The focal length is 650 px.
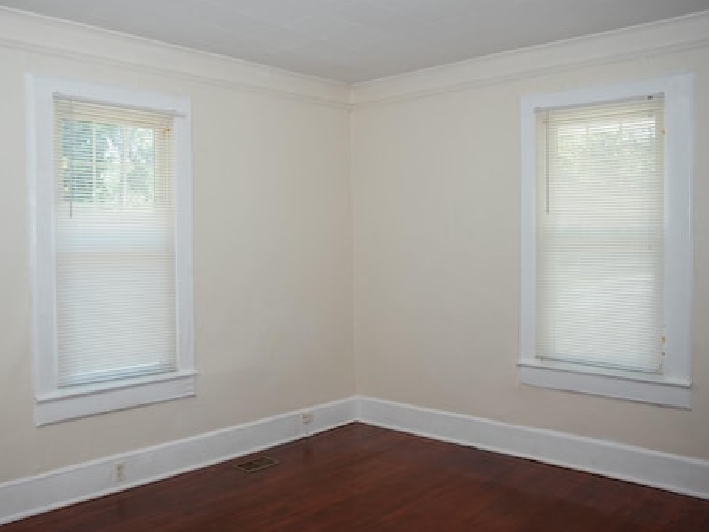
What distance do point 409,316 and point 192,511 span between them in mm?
2326

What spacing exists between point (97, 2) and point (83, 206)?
1162 millimetres

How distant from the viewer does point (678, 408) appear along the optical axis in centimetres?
403

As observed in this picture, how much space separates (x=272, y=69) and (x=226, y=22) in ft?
3.52

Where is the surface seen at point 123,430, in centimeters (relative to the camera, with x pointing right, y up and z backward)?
(-144, -102, -397)

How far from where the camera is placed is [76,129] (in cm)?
377

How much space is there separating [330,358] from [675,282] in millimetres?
2590

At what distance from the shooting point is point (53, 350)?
3628 mm

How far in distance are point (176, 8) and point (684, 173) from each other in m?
3.07

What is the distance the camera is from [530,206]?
4.58 m

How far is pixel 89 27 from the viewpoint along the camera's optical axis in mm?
3760

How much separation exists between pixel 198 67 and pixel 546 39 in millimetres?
2308

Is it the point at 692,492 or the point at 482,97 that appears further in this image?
the point at 482,97

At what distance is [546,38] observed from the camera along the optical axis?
14.1 feet

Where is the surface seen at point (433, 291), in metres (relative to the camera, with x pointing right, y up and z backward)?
(0.60, -0.20, -5.11)

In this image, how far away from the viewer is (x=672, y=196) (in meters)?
4.02

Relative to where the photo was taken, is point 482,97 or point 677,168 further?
point 482,97

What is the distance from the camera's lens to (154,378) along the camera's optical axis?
13.5 ft

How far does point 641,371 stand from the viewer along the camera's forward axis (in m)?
4.19

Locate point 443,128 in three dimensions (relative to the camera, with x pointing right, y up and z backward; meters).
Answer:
(0.67, 1.04, -4.99)
